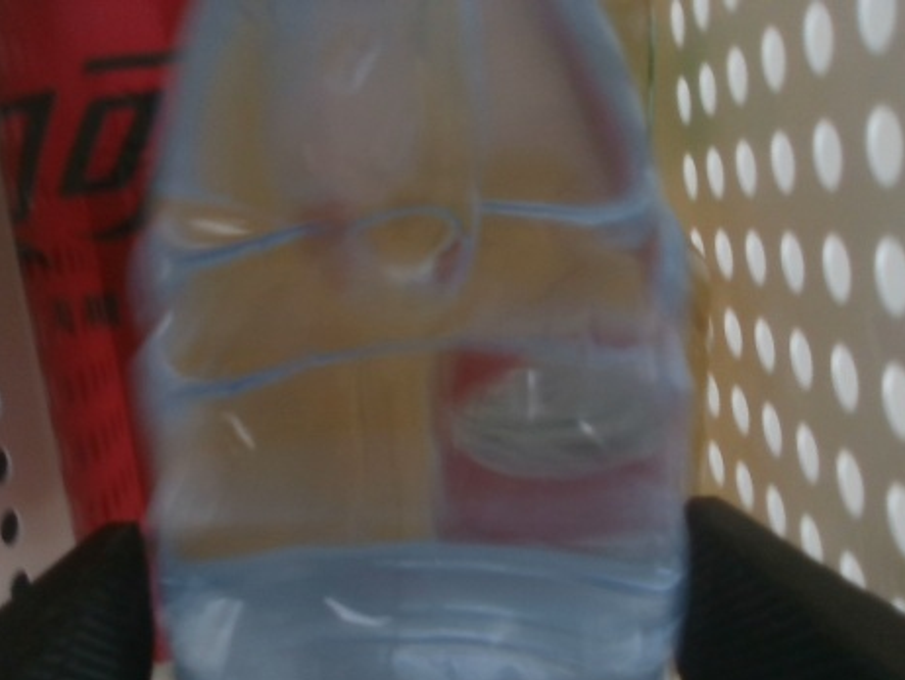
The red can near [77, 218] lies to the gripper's left.
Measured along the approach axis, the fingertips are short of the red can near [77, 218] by 10.2 centimetres.
